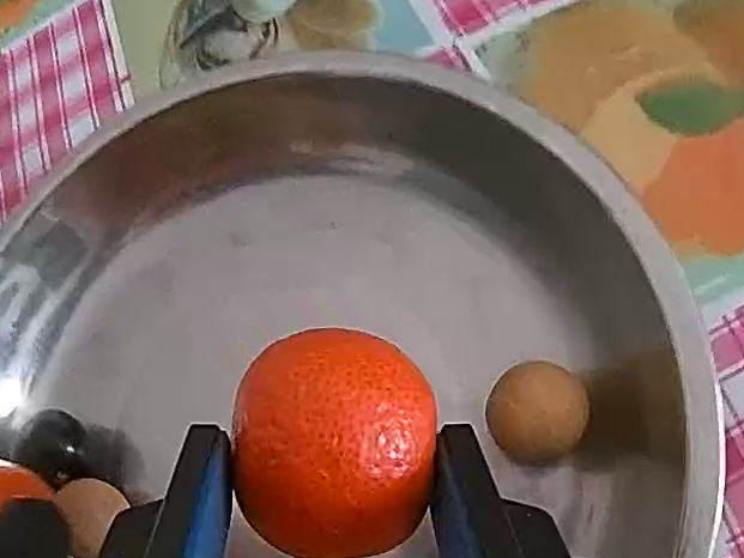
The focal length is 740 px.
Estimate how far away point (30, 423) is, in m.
0.216
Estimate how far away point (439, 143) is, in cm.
20.9
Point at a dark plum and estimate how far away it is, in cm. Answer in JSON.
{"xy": [54, 442], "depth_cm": 20.7}
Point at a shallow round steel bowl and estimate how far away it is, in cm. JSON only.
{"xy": [687, 394], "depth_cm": 14.6}
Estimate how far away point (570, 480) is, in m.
0.175
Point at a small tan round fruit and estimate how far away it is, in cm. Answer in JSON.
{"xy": [537, 412], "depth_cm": 16.7}
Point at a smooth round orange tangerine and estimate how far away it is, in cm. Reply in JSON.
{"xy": [333, 444], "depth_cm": 10.7}
